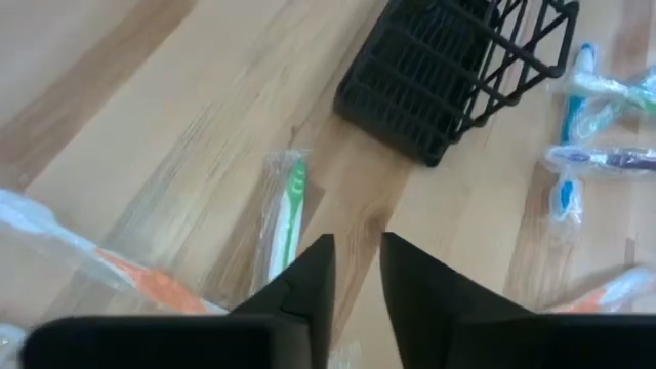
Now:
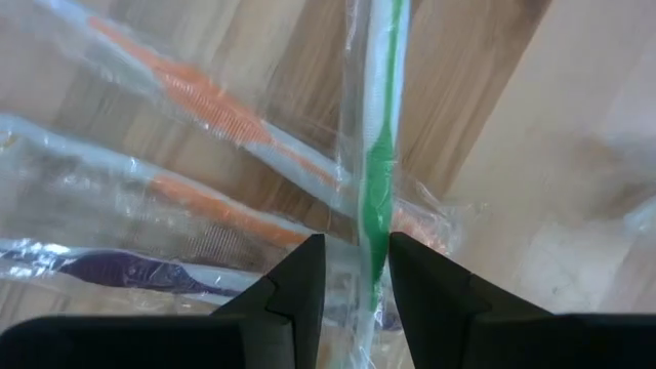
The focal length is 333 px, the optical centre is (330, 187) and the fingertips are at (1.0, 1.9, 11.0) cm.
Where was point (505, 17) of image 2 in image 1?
[359, 236]
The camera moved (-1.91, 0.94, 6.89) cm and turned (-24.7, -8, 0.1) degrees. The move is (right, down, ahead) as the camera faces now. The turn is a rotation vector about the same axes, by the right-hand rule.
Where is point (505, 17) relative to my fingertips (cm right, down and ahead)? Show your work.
Match in image 1: (359, 236)
Lens distortion: small
Corrected for the turn = (359, 236) rotated by (24.7, 8, -0.1) degrees = (409, 89)
Parallax in x = 409 − 505 = -96 px
Pixels from centre = 409 − 330 = 79 px
Depth = (focal length × move right − pixels from centre × move ahead) / parallax = (333 × (-1.91) − 79 × 6.89) / (-96) = (-636.03 − 544.31) / (-96) = -1180.34 / (-96) = 12.3 cm
Right of the camera ≈ 6.6 cm
Down from the camera ≈ -6.4 cm
From the fingertips = (right, down, depth) − fingertips = (6.6, -6.4, 12.3) − (1.0, 1.9, 11.0) = (5.6, -8.3, 1.3) cm
Between the fingers? no
